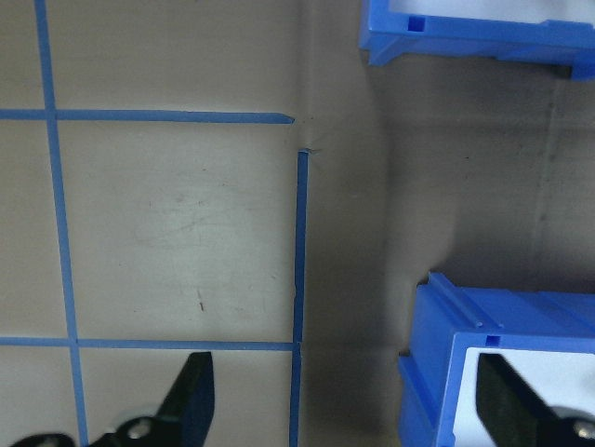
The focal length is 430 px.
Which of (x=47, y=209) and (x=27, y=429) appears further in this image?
(x=27, y=429)

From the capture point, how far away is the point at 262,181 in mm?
423

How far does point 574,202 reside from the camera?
0.427 metres

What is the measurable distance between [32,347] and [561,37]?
56.2 centimetres

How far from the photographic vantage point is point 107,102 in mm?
406

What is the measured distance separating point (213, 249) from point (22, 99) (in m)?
0.227

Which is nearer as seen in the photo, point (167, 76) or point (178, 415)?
point (178, 415)

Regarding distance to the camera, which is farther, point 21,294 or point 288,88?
point 21,294

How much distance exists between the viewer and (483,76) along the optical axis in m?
0.400

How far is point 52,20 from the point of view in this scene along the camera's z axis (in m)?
0.390

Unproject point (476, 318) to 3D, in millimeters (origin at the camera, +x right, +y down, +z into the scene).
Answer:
(134, 72, 330)

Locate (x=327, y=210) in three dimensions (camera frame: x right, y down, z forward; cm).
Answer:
(2.6, -1.3, 42.9)

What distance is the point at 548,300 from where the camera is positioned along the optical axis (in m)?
0.424

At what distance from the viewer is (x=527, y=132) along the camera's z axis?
0.412 meters

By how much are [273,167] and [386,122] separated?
0.116 metres

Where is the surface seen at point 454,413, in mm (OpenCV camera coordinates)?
(117, 145, 330)

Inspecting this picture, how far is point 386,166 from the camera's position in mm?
419

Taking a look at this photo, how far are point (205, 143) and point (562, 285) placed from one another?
39.1 cm

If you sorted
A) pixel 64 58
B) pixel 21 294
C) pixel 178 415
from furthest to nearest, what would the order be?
pixel 21 294 → pixel 64 58 → pixel 178 415

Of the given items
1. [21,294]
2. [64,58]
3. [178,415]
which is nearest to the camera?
[178,415]

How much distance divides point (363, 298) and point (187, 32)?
0.310 metres

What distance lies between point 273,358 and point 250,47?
31.7 cm

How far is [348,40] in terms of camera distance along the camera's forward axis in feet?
1.291
